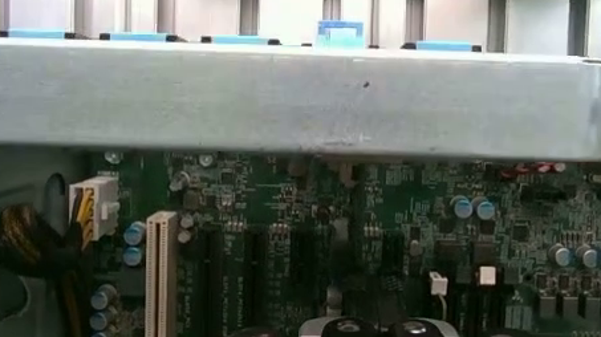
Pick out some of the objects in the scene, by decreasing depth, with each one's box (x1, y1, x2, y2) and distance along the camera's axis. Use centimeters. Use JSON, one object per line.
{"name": "blue capacitor", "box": [90, 284, 118, 310], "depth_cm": 22.9}
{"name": "blue capacitor", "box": [89, 308, 115, 330], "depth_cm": 22.8}
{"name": "blue capacitor", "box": [452, 196, 474, 219], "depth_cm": 22.8}
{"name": "blue capacitor", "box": [122, 247, 143, 267], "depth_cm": 22.8}
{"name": "blue capacitor", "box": [476, 200, 496, 220], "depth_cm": 22.8}
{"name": "blue capacitor", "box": [123, 222, 146, 247], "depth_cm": 22.7}
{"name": "small white connector", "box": [478, 265, 498, 287], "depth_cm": 21.8}
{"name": "small white connector", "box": [429, 271, 448, 296], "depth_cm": 21.7}
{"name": "small white connector", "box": [69, 176, 119, 245], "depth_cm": 21.1}

